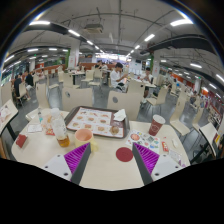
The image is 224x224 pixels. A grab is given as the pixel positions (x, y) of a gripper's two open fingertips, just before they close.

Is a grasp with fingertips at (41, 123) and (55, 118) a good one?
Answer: No

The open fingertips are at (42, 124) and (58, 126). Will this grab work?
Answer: No

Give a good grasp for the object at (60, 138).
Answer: [[49, 119], [63, 114]]

